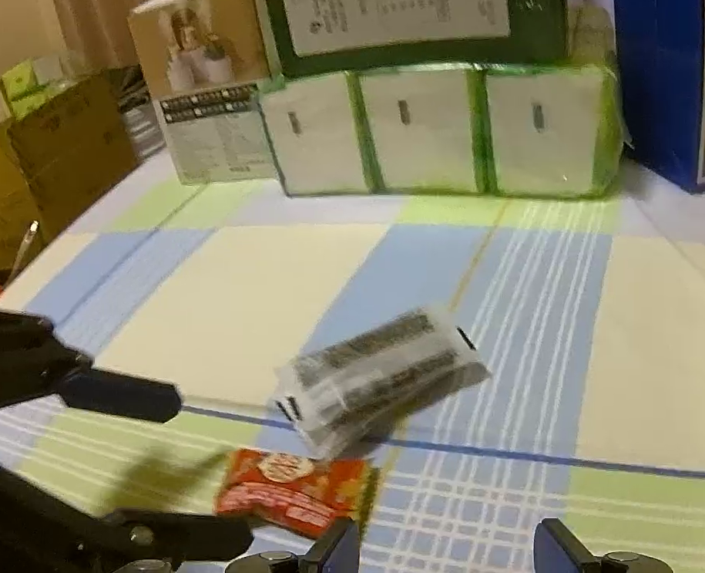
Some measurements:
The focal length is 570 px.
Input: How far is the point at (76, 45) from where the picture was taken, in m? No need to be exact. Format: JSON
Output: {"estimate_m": 1.66}
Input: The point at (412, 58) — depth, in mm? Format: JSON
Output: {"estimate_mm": 364}
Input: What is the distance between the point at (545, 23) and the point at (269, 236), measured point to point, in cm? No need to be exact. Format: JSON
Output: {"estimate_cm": 24}
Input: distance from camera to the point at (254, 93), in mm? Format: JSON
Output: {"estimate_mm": 459}
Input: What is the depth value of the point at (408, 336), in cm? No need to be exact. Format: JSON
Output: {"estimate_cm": 26}
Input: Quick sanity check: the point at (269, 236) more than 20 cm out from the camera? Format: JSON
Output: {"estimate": true}
